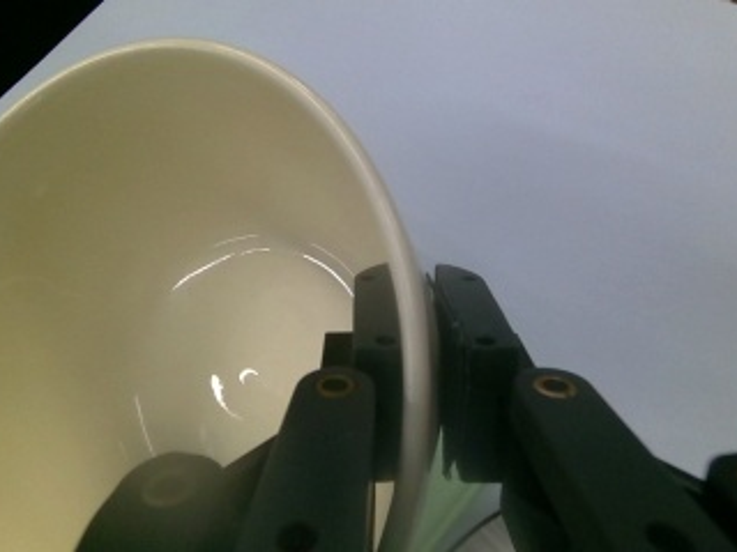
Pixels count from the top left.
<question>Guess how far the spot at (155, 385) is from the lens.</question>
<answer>The z-distance from the camera to the spot at (155, 385) is 5.9 inches.</answer>
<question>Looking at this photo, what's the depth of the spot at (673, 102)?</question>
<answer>From where the picture was taken, the spot at (673, 102) is about 9.4 inches away.</answer>
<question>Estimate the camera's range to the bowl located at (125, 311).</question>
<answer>From the look of it, the bowl located at (125, 311) is 5.9 inches from the camera.</answer>
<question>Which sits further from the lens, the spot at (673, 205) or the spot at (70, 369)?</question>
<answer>Comparing the spot at (673, 205) and the spot at (70, 369), the more distant object is the spot at (673, 205).</answer>
